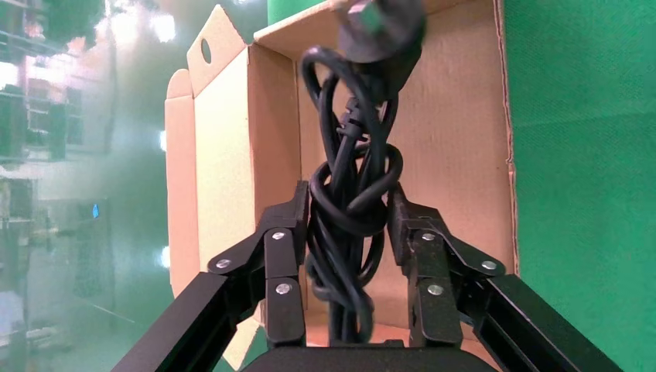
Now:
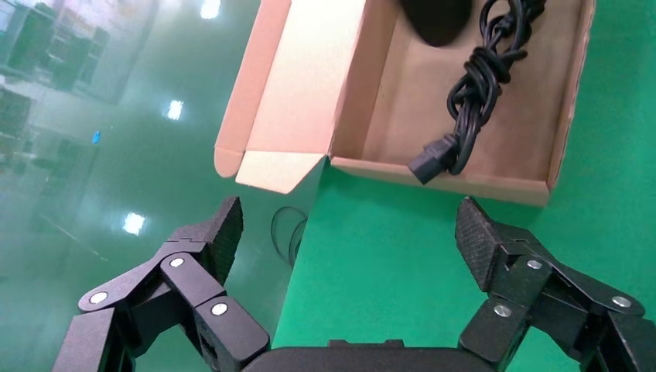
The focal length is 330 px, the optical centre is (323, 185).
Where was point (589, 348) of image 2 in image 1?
on the gripper
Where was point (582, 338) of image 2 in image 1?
on the gripper
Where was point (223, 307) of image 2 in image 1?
on the gripper
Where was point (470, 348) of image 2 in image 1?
on the gripper
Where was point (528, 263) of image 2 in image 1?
on the gripper
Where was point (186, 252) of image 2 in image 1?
on the gripper
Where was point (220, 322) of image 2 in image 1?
on the gripper
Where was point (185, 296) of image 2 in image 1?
on the gripper
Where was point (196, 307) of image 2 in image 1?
on the gripper
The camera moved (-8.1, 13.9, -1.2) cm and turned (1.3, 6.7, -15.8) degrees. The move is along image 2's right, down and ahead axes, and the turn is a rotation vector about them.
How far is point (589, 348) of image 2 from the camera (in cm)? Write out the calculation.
Match in image 1: it moves with the camera, so can't triangulate
Estimated depth ≈ 9.4 cm
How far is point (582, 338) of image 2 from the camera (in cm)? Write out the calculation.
Match in image 1: it moves with the camera, so can't triangulate
Estimated depth ≈ 9.8 cm
